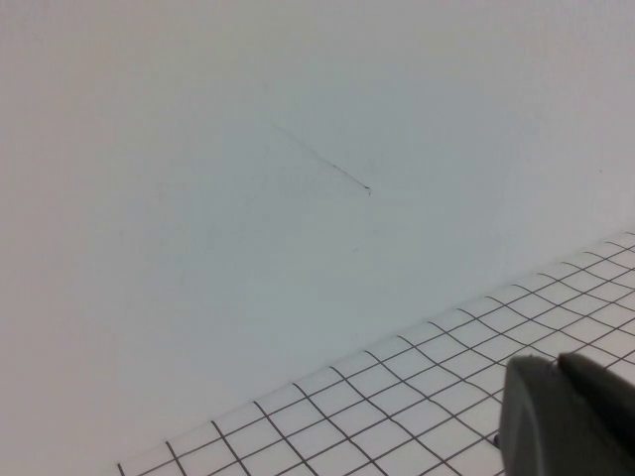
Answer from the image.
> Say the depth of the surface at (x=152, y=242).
Approximately 49.1 cm
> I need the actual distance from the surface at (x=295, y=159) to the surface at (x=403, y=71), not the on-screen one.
Approximately 13.5 cm
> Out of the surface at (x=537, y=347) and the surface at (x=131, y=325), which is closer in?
The surface at (x=131, y=325)
